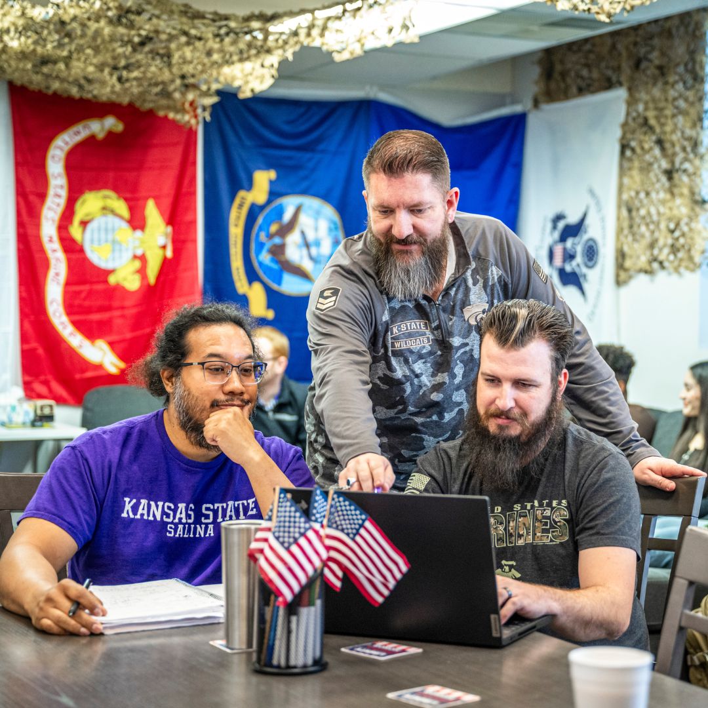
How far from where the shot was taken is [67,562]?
6.75ft

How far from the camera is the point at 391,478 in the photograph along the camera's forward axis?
76.1 inches

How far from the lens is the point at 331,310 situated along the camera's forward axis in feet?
8.01

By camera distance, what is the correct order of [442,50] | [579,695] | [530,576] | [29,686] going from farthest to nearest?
[442,50], [530,576], [29,686], [579,695]

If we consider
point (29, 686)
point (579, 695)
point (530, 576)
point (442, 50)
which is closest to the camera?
point (579, 695)

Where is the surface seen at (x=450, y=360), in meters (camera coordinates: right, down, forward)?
(0.23, 0.02, 2.54)

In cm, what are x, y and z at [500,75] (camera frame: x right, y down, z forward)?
(108, -206, 774)

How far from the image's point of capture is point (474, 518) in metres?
1.55

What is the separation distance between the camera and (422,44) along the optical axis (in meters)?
6.01

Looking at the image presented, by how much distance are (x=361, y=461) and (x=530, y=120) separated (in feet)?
19.7

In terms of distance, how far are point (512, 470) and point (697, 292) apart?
15.0 feet

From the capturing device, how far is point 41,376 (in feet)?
20.2

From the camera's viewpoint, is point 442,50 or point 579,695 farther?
point 442,50

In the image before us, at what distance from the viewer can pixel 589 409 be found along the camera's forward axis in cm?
254

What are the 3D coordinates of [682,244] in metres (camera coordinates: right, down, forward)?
(1.98, -0.66, 6.31)

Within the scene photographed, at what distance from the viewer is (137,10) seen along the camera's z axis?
4.80 metres

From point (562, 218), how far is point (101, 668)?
626 centimetres

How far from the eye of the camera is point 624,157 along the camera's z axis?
6781mm

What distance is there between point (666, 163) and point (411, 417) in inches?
176

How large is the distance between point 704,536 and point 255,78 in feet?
13.1

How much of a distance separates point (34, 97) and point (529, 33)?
112 inches

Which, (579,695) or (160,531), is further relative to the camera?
(160,531)

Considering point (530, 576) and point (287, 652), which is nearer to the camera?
point (287, 652)
